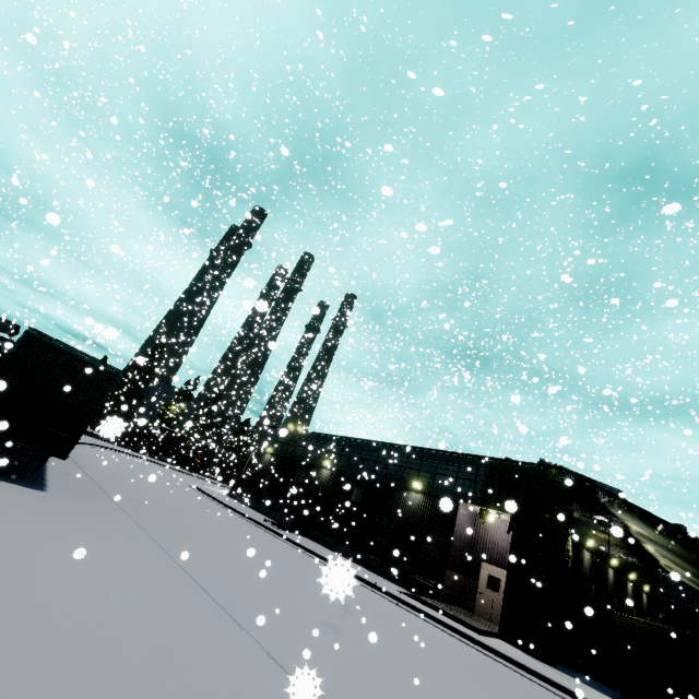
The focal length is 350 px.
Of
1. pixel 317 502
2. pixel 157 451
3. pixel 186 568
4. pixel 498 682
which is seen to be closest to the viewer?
pixel 186 568

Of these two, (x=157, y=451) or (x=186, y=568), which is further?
(x=157, y=451)

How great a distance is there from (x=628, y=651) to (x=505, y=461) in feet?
36.8

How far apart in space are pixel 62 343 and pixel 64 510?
463 centimetres

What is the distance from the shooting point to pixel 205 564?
995 centimetres

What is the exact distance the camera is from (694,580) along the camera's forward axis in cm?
2264

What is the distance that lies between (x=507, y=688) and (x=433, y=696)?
433 cm

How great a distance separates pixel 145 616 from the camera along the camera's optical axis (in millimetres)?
5027

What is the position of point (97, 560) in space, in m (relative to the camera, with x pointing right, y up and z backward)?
(-4.57, -3.84, -6.35)

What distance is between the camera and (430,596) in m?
18.1

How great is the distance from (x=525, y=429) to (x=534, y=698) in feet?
30.3

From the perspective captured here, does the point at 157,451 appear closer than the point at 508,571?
No

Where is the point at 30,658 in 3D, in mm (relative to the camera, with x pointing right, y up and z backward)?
(-3078, -2973, -3367)

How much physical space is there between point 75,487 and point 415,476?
1777 cm

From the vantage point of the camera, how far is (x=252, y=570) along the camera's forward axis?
11.3 m

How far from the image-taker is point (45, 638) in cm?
372

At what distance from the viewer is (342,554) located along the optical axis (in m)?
23.1

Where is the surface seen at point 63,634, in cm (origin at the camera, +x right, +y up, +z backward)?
(-321, -319, -392)

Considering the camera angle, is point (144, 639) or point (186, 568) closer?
point (144, 639)

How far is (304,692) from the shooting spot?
5.49 ft

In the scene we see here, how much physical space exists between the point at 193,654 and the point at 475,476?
18.4 metres

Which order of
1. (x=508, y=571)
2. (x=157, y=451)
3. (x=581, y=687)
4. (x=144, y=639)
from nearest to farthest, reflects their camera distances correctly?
(x=144, y=639) → (x=581, y=687) → (x=508, y=571) → (x=157, y=451)

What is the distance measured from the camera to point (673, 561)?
21.0 meters
